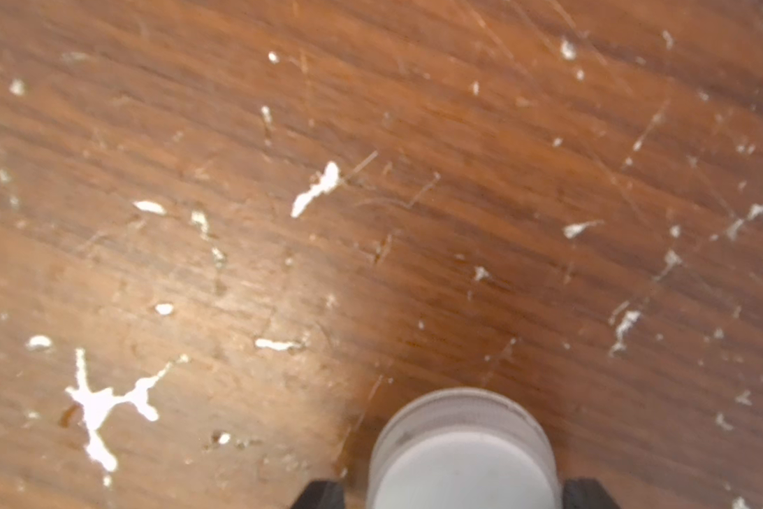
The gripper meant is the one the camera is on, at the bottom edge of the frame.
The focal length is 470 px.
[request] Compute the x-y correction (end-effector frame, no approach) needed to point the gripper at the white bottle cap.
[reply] Right: 0.5 cm, then up: 1.3 cm
